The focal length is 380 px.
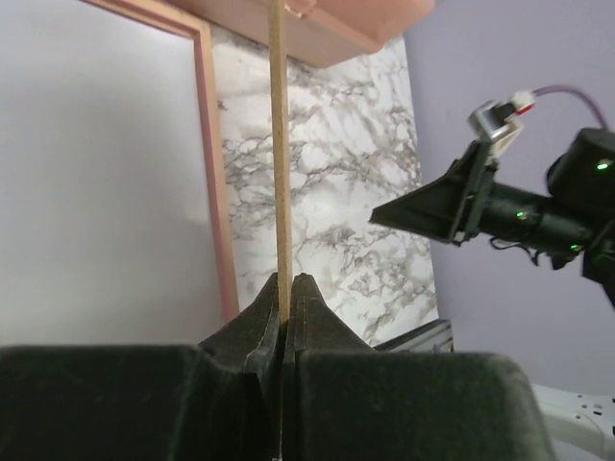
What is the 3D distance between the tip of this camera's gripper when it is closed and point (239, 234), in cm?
34.9

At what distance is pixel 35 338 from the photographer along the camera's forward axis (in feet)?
1.036

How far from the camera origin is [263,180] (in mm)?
527

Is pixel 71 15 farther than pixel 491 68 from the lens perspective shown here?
No

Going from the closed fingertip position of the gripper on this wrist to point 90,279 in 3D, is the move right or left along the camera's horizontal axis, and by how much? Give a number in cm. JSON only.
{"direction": "left", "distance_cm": 20.1}

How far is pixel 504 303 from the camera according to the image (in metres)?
0.817

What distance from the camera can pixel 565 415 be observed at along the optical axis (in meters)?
0.469

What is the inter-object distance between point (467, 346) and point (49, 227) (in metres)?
0.854

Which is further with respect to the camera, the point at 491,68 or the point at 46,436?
the point at 491,68

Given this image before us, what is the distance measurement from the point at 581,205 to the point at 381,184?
17.04 inches

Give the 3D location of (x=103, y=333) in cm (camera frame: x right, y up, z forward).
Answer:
(-19.7, -9.4, 35.5)

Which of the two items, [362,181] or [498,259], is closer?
[362,181]

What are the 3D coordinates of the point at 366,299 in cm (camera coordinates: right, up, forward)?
(10.1, -11.5, 67.7)

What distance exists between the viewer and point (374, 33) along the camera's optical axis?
0.544m

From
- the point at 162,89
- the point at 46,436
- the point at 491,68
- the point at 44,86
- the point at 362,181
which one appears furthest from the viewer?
the point at 491,68

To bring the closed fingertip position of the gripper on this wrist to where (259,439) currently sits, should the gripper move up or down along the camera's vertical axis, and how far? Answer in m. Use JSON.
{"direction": "down", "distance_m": 0.017}

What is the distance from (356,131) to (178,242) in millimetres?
428

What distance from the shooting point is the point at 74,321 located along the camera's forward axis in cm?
33.9

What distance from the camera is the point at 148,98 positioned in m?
0.415

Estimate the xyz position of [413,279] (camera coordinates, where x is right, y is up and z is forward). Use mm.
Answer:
(224, -95, 813)

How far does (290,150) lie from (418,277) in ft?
1.416

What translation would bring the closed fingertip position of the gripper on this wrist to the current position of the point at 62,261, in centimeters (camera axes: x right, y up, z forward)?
(-21.7, -0.5, 18.8)

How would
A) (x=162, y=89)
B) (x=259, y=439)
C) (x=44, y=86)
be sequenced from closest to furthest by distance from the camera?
(x=259, y=439), (x=44, y=86), (x=162, y=89)

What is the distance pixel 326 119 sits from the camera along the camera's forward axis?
649 millimetres

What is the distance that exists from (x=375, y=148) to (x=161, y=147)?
17.98 inches

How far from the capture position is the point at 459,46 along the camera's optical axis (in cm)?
85.2

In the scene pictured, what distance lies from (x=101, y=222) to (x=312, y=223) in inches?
12.15
